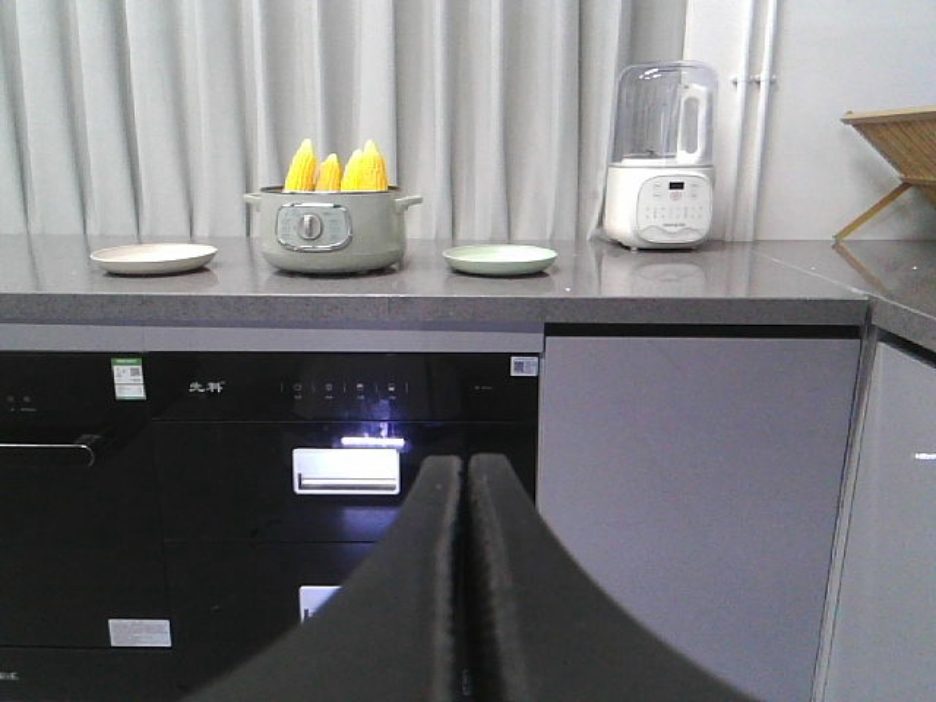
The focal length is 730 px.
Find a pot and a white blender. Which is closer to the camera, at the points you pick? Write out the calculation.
Pot: pixel (313, 233), depth ~ 110.8 cm
White blender: pixel (661, 171), depth ~ 140.5 cm
Depths: 110.8 < 140.5
Closer: pot
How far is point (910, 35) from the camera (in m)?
1.517
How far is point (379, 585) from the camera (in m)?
0.078
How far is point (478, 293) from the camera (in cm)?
104.9
